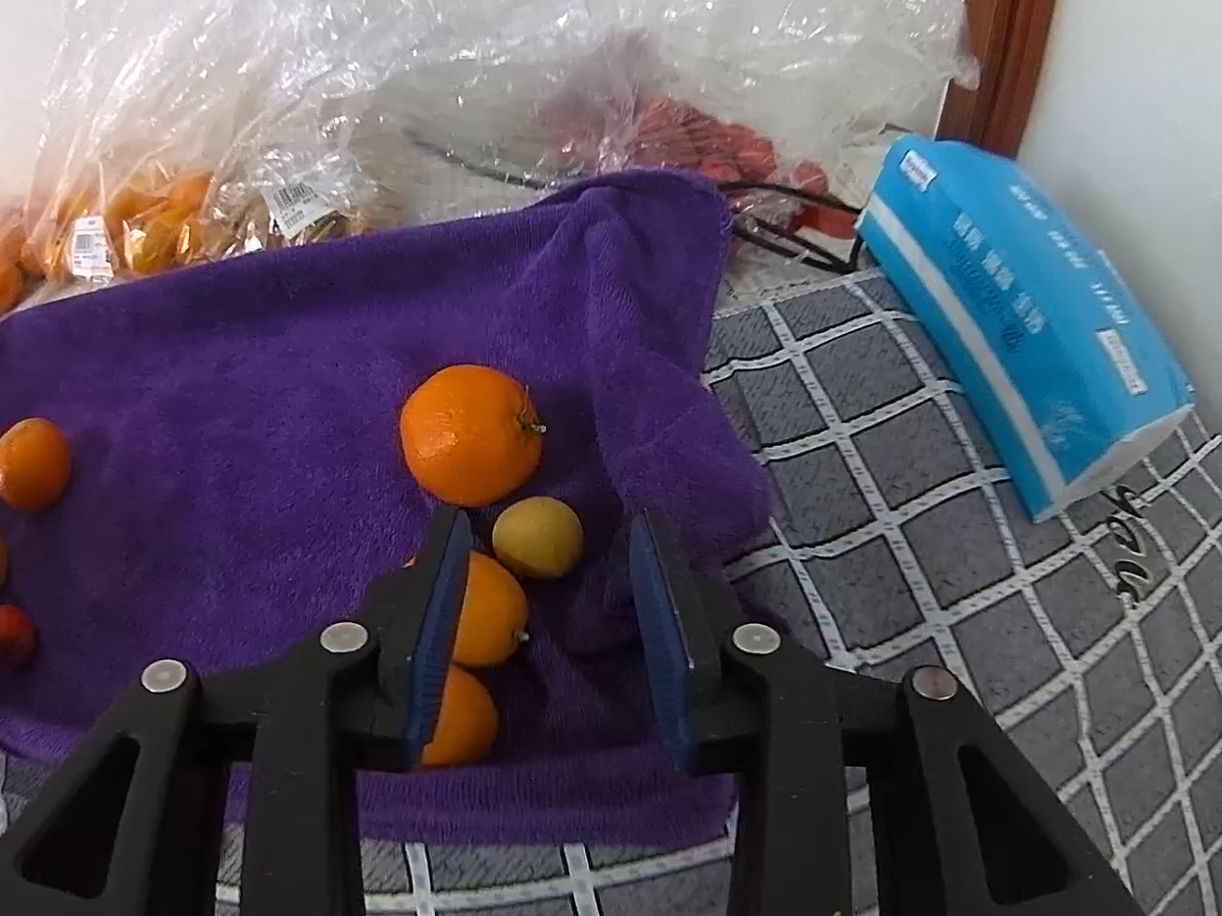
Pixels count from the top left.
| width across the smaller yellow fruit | 25 mm. |
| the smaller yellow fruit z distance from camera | 159 mm. |
